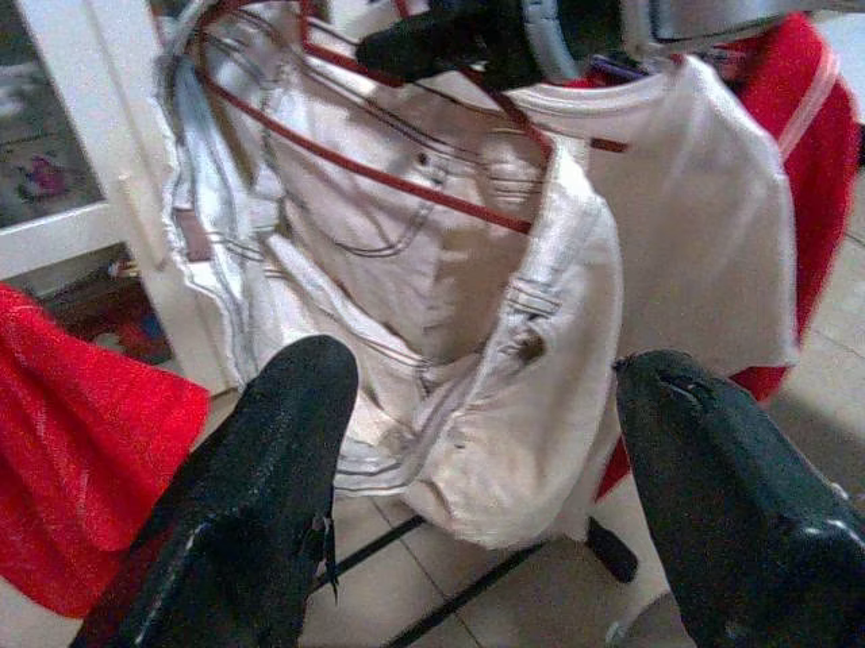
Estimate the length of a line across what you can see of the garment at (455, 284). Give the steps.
True span ≈ 37.3 cm
Edges: (219, 252), (790, 330)
Apparent span = sqrt((790 - 219)^2 + (330 - 252)^2) = 576 px
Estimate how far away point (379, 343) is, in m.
0.46
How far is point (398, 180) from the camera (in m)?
0.36
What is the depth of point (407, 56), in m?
0.27
